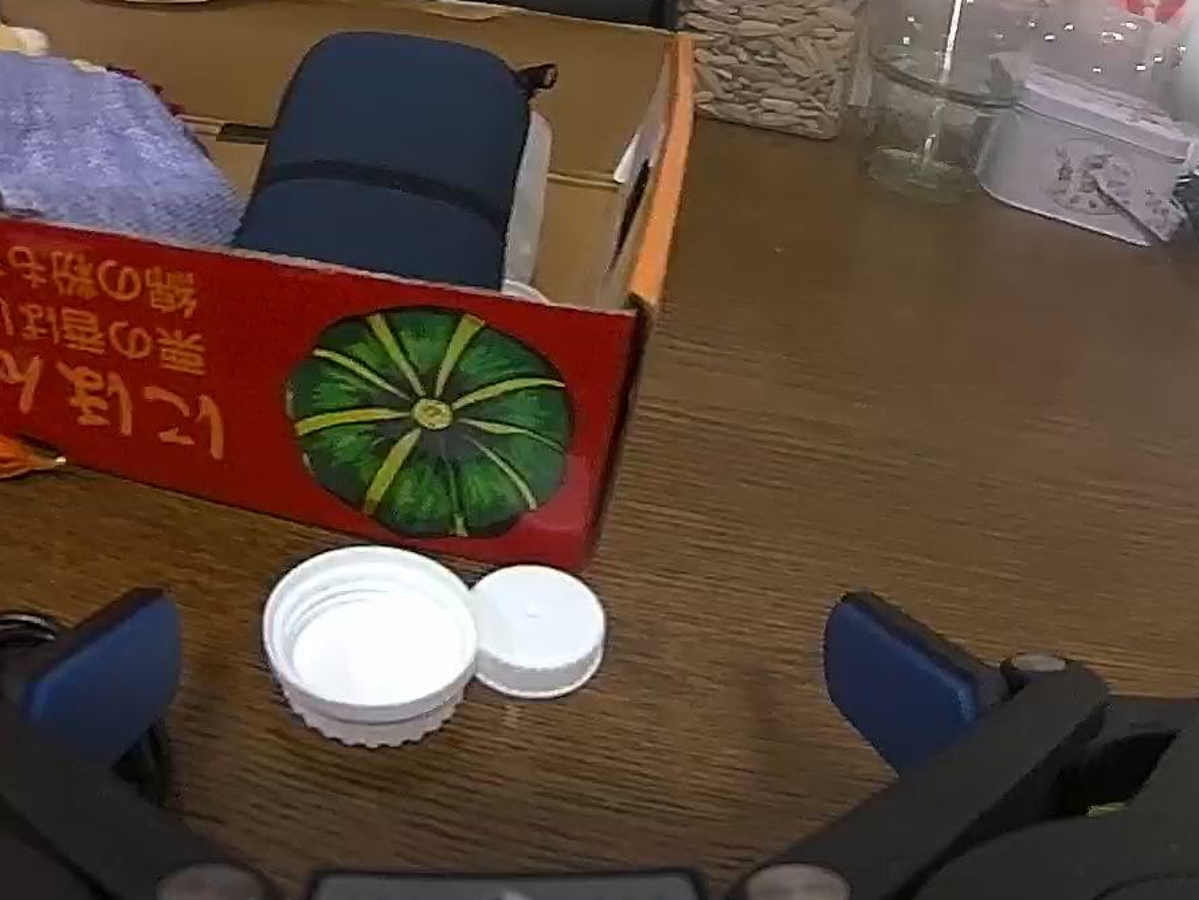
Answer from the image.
[request] will need to grip the white cap @ (540, 621), how wide is it
Answer in centimeters. Number only.
[reply] 2.6
[request] Estimate the camera's range to the white cap @ (540, 621). Answer in centimeters. Number only.
[reply] 20.2
[request] Which of these two is further from the camera: the purple knit pouch @ (32, 135), the red box @ (450, 421)?
[reply] purple knit pouch
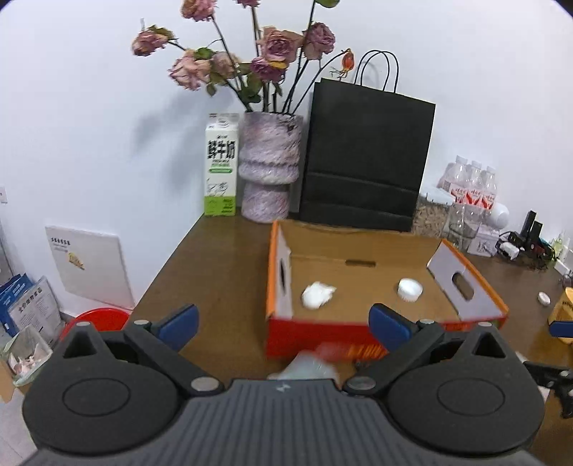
[request] will need to grip the milk carton @ (221, 133), how wide is it
Answer in centimeters. Number only.
[reply] 7.1
[request] Estimate the camera's range to the milk carton @ (221, 133). Answer in centimeters. Number only.
[reply] 53.3
